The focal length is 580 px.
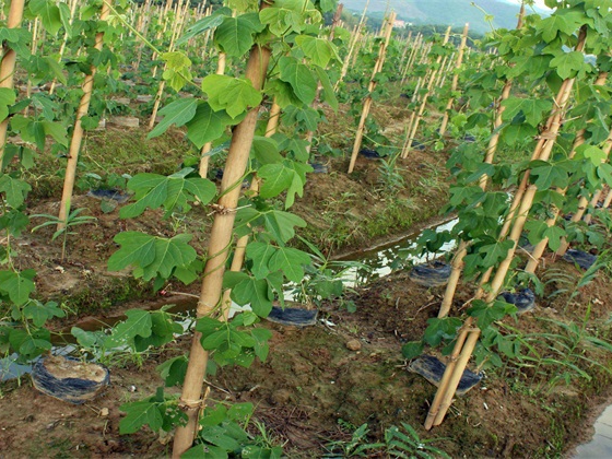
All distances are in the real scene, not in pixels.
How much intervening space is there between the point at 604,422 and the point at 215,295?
3.82m

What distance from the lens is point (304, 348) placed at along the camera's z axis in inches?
183

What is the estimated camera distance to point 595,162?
309 centimetres

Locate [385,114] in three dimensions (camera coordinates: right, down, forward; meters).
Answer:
(1.76, -2.56, 12.85)

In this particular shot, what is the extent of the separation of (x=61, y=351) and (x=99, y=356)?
1.72ft

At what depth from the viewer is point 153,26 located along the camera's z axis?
11.5 m

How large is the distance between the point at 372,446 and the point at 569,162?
1.93 metres

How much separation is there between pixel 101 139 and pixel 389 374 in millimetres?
5023

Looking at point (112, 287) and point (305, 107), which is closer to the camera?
point (305, 107)

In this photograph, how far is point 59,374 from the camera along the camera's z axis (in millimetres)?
3385

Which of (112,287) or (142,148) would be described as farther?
(142,148)

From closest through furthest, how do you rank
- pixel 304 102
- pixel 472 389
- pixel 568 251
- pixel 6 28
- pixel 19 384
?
1. pixel 304 102
2. pixel 6 28
3. pixel 19 384
4. pixel 472 389
5. pixel 568 251

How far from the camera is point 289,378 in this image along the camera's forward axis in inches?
165

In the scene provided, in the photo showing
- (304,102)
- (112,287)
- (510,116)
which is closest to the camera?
(304,102)

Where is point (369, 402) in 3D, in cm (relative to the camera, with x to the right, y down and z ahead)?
(45, 121, 405)

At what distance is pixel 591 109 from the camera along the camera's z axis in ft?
10.5

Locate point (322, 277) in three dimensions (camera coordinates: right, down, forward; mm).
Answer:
(141, 398, 4833)

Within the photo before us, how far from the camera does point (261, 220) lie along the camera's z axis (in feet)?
7.16

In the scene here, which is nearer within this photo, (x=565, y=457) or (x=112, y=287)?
(x=565, y=457)

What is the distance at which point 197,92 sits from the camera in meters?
10.1

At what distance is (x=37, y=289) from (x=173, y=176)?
139 inches

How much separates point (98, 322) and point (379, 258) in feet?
12.1

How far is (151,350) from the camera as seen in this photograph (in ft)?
13.7
